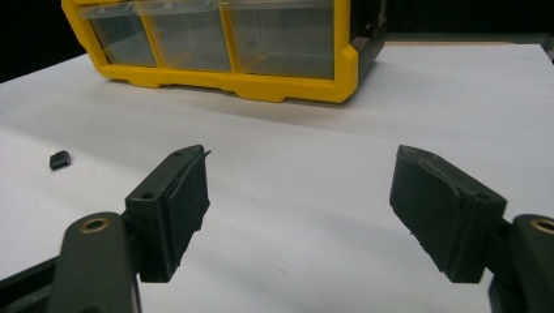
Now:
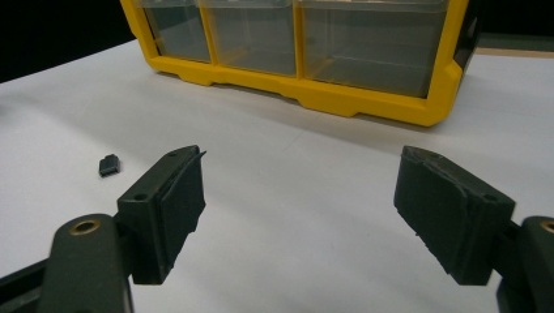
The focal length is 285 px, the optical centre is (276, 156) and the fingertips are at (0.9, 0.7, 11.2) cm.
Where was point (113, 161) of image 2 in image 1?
[63, 156]
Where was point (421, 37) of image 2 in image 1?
[330, 32]
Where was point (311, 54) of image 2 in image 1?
[247, 52]
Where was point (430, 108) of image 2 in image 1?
[338, 87]
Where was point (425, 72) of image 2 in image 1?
[332, 58]
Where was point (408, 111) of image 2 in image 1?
[322, 91]
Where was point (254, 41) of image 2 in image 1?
[198, 45]
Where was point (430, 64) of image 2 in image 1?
[333, 50]
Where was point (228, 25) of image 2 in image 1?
[170, 31]
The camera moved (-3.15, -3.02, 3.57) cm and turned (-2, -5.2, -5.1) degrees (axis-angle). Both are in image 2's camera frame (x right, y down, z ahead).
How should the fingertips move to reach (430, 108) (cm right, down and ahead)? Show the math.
Same point in image 1: (338, 87)
Lens distortion: small
Corrected for the turn = (338, 87) rotated by (2, 5.2, 5.1) degrees = (373, 82)
Disparity in x = 373 - 430 = -57 px
Pixels from centre = 373 - 276 = 97 px
Depth = (focal length · move right - pixels from centre · move ahead) / disparity = (285 · (-3.15) - 97 · 3.57) / (-57) = (-897.75 - 346.29) / (-57) = -1244.04 / (-57) = 21.8 cm
Right of the camera = (x - centre x) · depth / focal length = (430 - 276) · 21.8 / 285 = 11.8 cm
Down from the camera = (y - centre y) · depth / focal length = (108 - 156) · 21.8 / 285 = -3.7 cm
Offset = (right, down, depth) - fingertips = (11.8, -3.7, 21.8) - (0.9, 0.7, 11.2) = (10.9, -4.4, 10.6) cm
Would the fingertips close on that exact spot? no
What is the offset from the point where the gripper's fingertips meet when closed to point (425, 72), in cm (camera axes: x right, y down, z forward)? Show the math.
Same point in image 1: (332, 58)
Lens distortion: small
Corrected for the turn = (332, 58) rotated by (2, 5.2, 5.1) degrees = (370, 51)
Disparity in x = 370 - 425 = -55 px
Pixels from centre = 370 - 276 = 94 px
Depth = (focal length · move right - pixels from centre · move ahead) / disparity = (285 · (-3.15) - 94 · 3.57) / (-55) = (-897.75 - 335.58) / (-55) = -1233.33 / (-55) = 22.4 cm
Right of the camera = (x - centre x) · depth / focal length = (425 - 276) · 22.4 / 285 = 11.7 cm
Down from the camera = (y - centre y) · depth / focal length = (72 - 156) · 22.4 / 285 = -6.6 cm
Offset = (right, down, depth) - fingertips = (11.7, -6.6, 22.4) - (0.9, 0.7, 11.2) = (10.8, -7.3, 11.2) cm
Would the fingertips close on that exact spot? no
